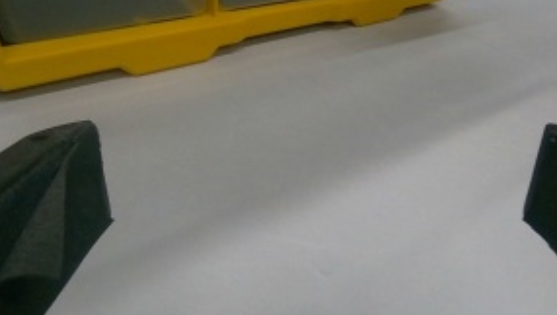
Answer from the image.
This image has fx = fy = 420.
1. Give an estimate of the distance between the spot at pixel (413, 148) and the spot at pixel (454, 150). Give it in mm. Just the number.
24
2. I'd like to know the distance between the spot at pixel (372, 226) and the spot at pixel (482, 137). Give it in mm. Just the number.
112
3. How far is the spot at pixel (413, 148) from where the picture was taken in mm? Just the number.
233
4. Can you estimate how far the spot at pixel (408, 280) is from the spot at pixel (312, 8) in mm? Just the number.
221
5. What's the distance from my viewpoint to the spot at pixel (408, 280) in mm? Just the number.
165
